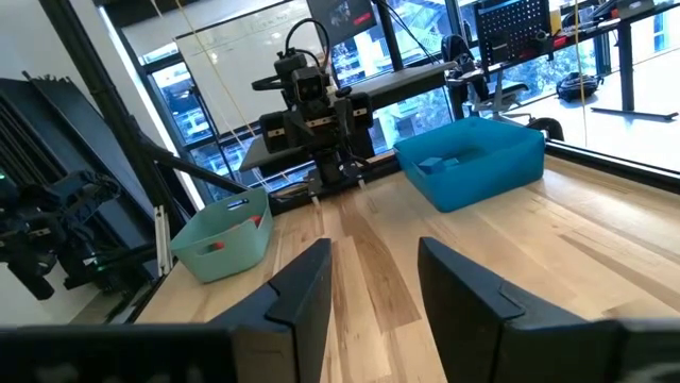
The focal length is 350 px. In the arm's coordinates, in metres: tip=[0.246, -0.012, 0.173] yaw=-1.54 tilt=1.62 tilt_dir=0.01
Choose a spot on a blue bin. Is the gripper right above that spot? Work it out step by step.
Blue bin: at (457, 185)
Where the gripper would land: below the image
Error right in the image ≈ 0.115 m
Error up in the image ≈ 0.384 m
Image right, in the arm's axes = (cos(yaw), sin(yaw)) = (cos(-1.54), sin(-1.54)) = (0.031, -1.000)
Image up, in the arm's axes = (-sin(yaw), cos(yaw)) = (1.000, 0.031)
Move = error right × image right + error up × image up = 0.115 × (0.031, -1.000) + 0.384 × (1.000, 0.031) = (0.388, -0.103) m
New position = tip + move = (0.246, -0.012) + (0.388, -0.103) = (0.634, -0.115) m
Length of the move = √(0.388² + (-0.103)²) = 0.401 m
Lined up (within 0.02 m)? 0.401 ≥ 0.02, so no
